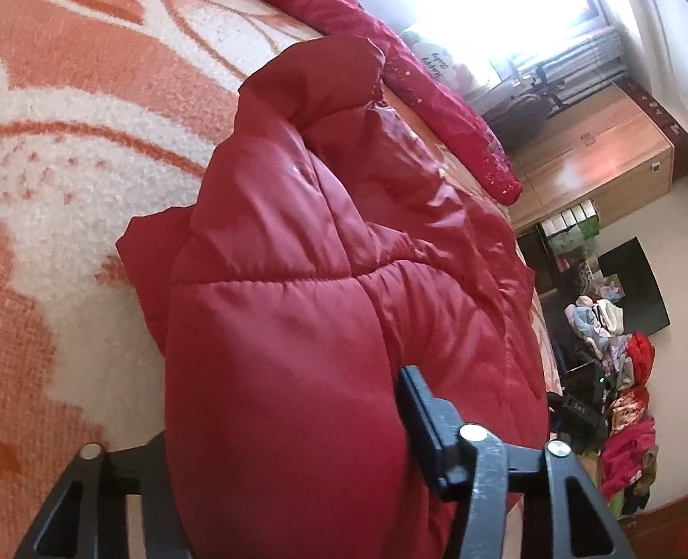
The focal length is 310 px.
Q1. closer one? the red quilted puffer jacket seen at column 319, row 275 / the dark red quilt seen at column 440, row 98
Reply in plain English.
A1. Out of the red quilted puffer jacket seen at column 319, row 275 and the dark red quilt seen at column 440, row 98, closest to the camera is the red quilted puffer jacket.

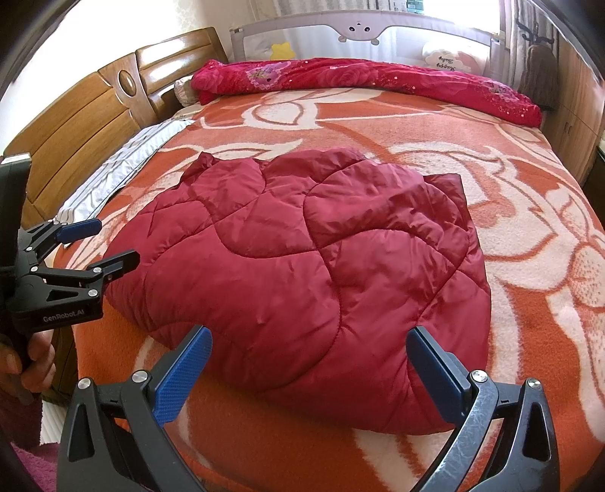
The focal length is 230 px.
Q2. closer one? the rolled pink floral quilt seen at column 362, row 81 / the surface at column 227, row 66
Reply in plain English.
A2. Out of the rolled pink floral quilt seen at column 362, row 81 and the surface at column 227, row 66, closest to the camera is the rolled pink floral quilt seen at column 362, row 81.

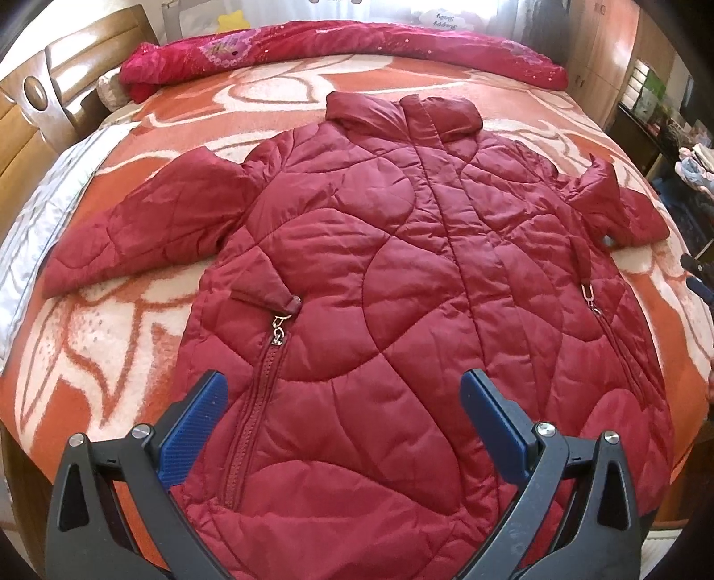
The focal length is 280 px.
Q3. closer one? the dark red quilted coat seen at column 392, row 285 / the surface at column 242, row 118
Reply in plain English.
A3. Out of the dark red quilted coat seen at column 392, row 285 and the surface at column 242, row 118, closest to the camera is the dark red quilted coat seen at column 392, row 285.

